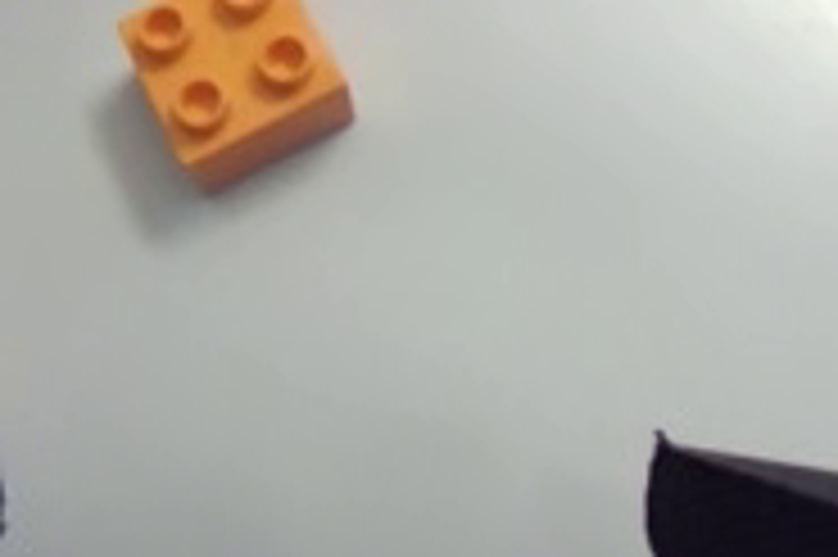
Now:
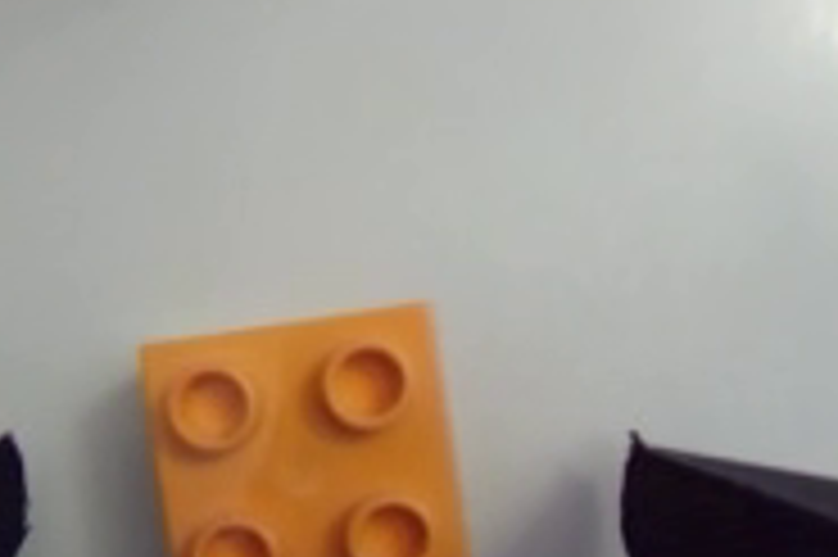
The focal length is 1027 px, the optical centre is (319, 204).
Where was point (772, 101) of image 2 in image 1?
out of view
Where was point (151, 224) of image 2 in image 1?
[111, 10]
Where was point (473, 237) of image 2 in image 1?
out of view
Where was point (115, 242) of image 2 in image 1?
[92, 28]
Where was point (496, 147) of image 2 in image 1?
out of view
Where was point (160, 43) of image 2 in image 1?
out of view
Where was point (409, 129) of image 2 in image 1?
out of view
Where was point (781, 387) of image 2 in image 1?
out of view
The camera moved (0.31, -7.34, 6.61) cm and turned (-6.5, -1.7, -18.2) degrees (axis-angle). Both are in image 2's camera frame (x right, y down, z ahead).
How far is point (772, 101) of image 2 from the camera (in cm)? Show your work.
Same point in image 1: out of view, so can't triangulate
Depth: about 12.6 cm
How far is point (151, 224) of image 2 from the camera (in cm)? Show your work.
Same point in image 1: (111, 10)
Lens distortion: small
Without the rotation = (111, 10) rotated by (6.5, 1.7, 18.2) degrees = (227, -163)
Shift in y = -163 - 224 = -387 px
Pixels from centre = -163 - 204 = -367 px
Depth = (focal length * move down - pixels from centre * move ahead) / shift = (1027 * (-7.34) - (-367) * 6.61) / (-387) = (-7538.18 - (-2425.87)) / (-387) = -5112.31 / (-387) = 13.2 cm
